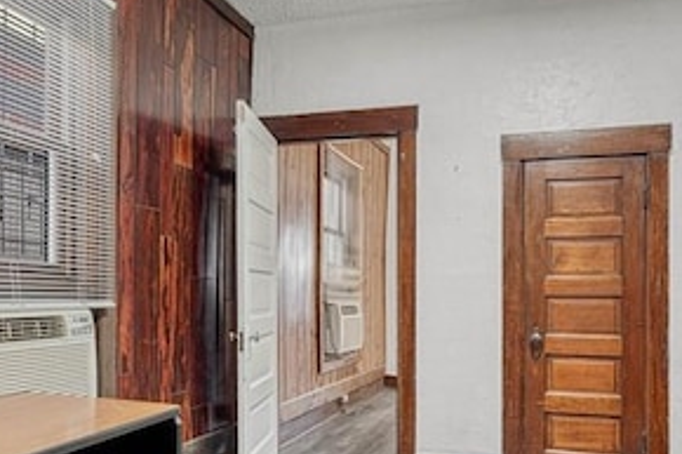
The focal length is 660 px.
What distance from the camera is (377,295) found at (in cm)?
821

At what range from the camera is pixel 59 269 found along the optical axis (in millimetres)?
2713

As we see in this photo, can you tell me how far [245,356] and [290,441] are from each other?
1.96 m

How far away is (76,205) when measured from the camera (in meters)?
2.84

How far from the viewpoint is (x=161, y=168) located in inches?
139

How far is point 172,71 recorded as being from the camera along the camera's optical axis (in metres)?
3.69

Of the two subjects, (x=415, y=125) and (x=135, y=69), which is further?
(x=415, y=125)

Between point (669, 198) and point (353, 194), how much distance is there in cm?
410

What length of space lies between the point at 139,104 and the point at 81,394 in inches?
57.5

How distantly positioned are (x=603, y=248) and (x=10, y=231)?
3.08 m

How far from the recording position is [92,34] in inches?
120

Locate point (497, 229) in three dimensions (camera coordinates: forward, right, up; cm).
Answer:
(403, 96, -3)

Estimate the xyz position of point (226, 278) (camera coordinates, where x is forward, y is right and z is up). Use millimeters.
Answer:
(4148, -715, -345)

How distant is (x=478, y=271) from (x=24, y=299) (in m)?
2.56

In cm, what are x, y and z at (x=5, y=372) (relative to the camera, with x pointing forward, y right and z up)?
(233, -120, -53)

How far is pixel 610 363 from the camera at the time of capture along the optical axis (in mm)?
3749

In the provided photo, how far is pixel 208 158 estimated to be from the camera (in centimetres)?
403

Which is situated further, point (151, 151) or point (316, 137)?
point (316, 137)

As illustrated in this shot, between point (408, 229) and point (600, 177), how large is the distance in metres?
1.17

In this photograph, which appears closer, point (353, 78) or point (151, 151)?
point (151, 151)

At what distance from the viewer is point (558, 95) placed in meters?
4.03
